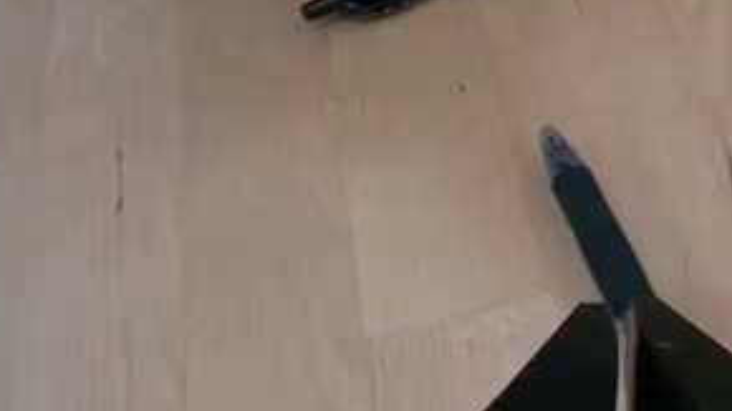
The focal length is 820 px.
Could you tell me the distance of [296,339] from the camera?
21.0cm

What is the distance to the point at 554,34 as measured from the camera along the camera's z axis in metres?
0.23

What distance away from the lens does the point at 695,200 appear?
19.0 cm

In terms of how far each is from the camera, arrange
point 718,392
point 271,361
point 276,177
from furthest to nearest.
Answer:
1. point 276,177
2. point 271,361
3. point 718,392

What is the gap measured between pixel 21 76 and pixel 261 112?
0.288 ft

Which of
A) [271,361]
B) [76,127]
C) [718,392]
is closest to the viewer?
[718,392]

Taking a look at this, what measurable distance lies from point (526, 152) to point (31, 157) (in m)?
0.15

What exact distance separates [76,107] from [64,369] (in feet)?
0.28

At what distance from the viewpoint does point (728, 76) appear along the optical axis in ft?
0.66

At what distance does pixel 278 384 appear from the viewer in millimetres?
206

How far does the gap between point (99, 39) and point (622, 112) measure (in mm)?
171

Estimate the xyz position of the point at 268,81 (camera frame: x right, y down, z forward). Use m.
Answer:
(-0.027, -0.037, 0.252)

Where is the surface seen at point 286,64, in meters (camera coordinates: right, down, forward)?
(-0.022, -0.042, 0.253)

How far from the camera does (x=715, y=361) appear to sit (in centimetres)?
7.9

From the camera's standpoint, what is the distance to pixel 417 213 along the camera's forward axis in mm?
215

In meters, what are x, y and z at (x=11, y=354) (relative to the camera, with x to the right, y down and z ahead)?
(-0.090, 0.039, 0.237)

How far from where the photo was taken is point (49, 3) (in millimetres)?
300

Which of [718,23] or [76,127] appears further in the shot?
[76,127]

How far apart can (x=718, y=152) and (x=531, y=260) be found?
55mm

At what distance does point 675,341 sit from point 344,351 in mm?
127

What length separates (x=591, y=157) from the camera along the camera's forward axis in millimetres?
205

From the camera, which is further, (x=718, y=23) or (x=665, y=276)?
(x=718, y=23)
